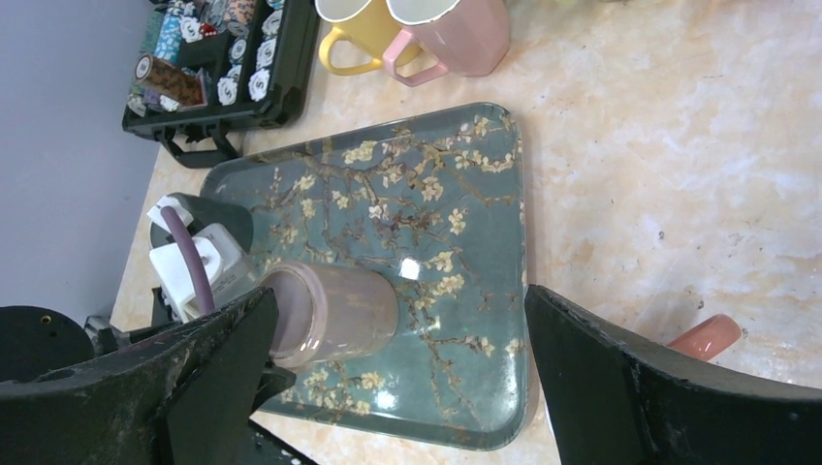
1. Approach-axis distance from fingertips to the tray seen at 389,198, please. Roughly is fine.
About 9 in.
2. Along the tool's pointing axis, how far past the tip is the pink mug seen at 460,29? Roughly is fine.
About 10 in.
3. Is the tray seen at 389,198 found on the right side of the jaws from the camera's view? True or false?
False.
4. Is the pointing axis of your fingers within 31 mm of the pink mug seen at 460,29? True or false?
False.
